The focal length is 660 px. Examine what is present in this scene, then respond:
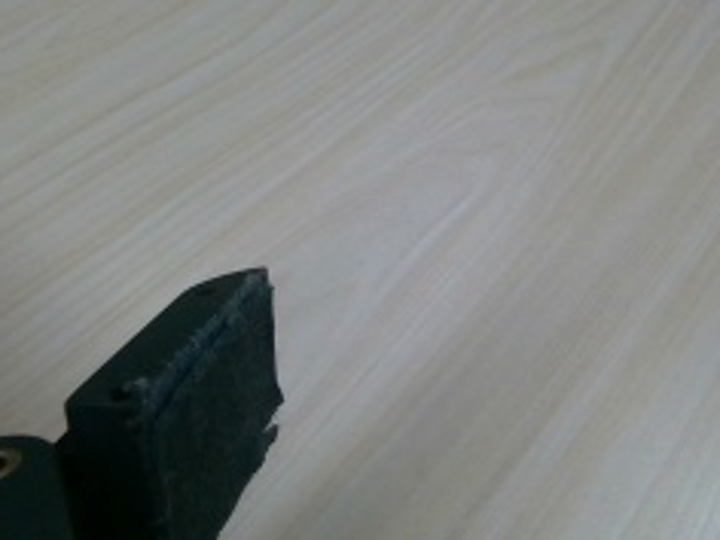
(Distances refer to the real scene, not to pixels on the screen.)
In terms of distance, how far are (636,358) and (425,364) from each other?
0.082m

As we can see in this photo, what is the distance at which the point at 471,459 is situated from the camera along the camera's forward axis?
0.738ft

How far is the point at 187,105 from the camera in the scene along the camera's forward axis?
0.305 metres

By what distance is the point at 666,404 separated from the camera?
0.769ft

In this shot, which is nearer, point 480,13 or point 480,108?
point 480,108

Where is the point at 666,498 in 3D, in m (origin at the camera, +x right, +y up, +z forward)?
(0.106, -0.080, 0.216)

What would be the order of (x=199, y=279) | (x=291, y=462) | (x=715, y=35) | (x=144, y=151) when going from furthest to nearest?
(x=715, y=35) > (x=144, y=151) > (x=199, y=279) > (x=291, y=462)

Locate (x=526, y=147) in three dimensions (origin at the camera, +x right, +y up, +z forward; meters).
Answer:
(0.077, 0.056, 0.299)

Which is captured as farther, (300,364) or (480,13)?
(480,13)

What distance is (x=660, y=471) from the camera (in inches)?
8.71

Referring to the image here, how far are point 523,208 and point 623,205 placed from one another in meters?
0.047

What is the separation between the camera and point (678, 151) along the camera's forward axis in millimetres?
300

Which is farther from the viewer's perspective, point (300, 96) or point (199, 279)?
point (300, 96)

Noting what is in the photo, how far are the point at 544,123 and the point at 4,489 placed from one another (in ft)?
0.936

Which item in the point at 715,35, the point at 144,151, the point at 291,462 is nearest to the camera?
the point at 291,462

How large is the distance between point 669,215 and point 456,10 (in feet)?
0.521

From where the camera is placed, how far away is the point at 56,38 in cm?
32.4

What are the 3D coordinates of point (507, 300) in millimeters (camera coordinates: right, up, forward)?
(59, -12, 257)

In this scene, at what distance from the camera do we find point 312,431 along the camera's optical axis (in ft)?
0.757

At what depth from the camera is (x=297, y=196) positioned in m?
0.282

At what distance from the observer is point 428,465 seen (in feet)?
0.736

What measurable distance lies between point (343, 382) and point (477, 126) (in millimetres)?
140

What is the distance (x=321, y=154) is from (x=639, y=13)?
8.14 inches
